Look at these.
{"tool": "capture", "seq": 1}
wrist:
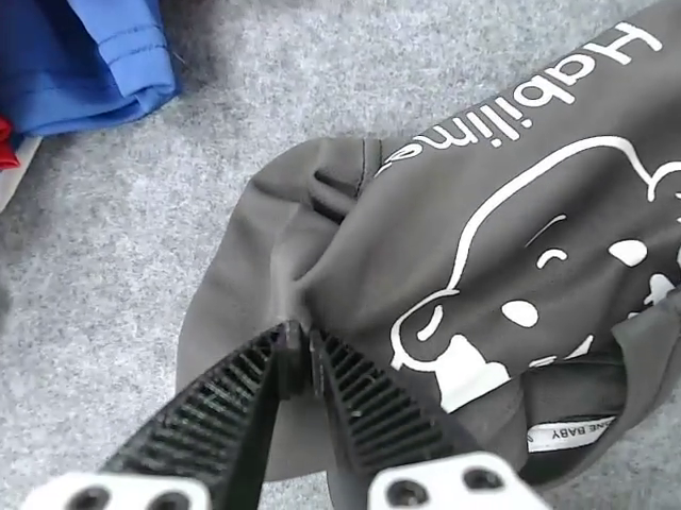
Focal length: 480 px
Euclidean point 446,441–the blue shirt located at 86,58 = 0.19 m.
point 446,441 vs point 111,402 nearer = Point 446,441.
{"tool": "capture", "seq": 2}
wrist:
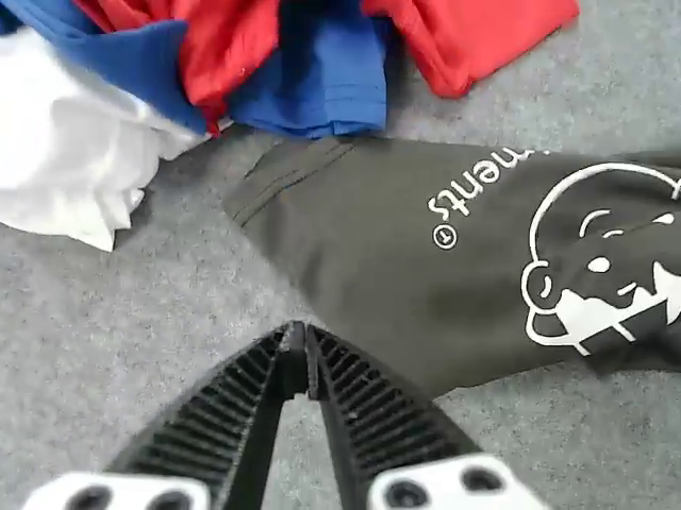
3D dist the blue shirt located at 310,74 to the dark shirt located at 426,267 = 0.12 m.
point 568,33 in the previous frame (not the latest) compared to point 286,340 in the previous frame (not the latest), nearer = Point 286,340 in the previous frame (not the latest).
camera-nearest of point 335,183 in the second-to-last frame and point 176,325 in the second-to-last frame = Point 335,183 in the second-to-last frame.
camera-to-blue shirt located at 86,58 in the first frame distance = 0.19 m.
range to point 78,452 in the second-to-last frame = 0.21 m.
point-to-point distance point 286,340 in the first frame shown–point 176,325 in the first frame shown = 0.10 m.
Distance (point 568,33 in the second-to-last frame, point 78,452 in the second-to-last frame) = 0.26 m.
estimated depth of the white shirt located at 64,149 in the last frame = 0.21 m.
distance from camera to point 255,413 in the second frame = 0.09 m.
